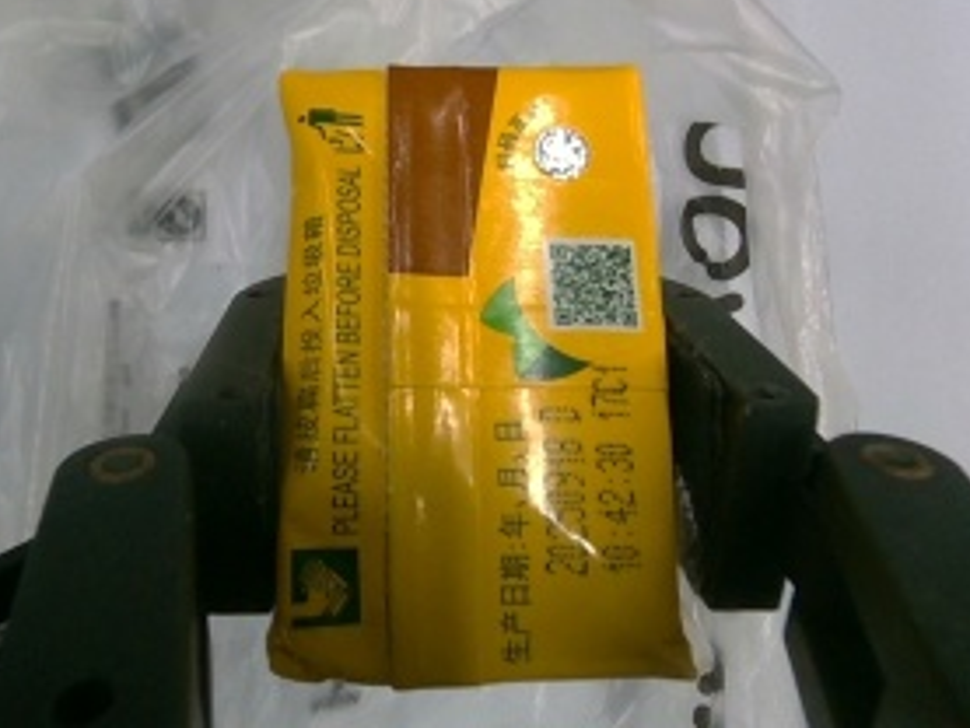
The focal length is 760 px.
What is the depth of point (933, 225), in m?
0.246
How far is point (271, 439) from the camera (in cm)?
7.6
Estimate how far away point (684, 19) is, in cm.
16.5
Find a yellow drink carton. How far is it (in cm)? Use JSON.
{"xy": [470, 362], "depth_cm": 8.1}
